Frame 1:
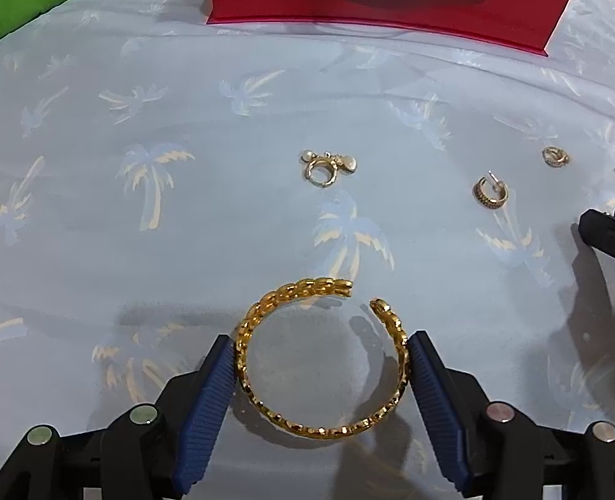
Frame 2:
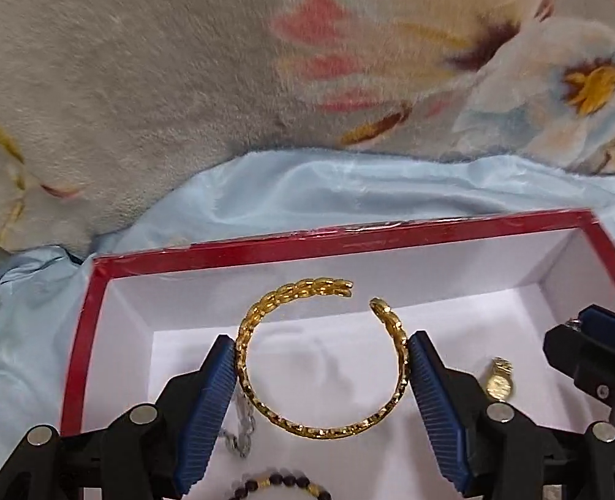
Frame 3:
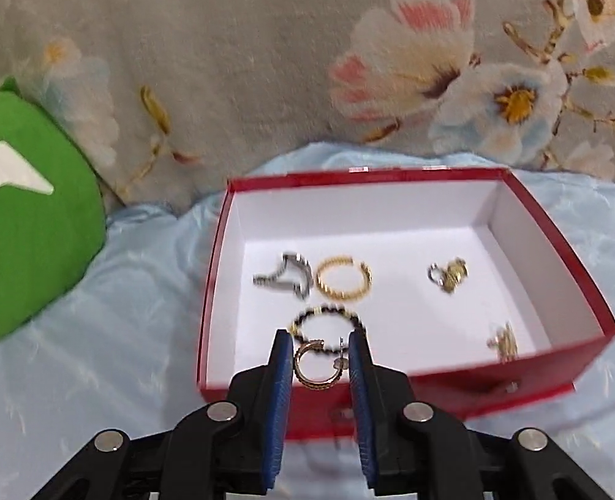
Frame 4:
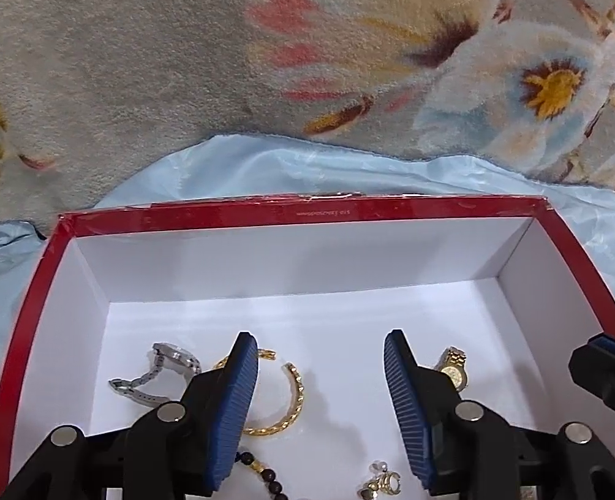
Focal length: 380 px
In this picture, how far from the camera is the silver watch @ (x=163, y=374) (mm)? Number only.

217

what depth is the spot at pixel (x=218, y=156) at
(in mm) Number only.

285

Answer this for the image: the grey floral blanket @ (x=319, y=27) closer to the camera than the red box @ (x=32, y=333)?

Nope

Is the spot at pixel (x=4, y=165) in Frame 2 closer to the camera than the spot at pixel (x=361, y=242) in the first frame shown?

Nope

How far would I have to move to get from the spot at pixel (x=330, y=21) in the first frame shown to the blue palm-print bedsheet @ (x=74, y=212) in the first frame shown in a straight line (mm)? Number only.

247

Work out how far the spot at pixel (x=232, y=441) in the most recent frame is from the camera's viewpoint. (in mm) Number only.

85

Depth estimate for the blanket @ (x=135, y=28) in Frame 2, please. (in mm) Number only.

174

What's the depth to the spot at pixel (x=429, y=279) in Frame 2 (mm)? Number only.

244

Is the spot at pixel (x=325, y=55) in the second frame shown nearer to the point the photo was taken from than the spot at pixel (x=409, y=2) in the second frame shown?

Nope

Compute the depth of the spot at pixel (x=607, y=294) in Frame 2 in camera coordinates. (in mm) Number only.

193

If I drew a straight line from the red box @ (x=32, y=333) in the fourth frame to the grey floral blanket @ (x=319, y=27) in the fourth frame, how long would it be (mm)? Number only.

249

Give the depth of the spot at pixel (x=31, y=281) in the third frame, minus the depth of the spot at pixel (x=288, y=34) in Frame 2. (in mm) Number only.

168

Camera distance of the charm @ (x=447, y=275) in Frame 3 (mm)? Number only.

389

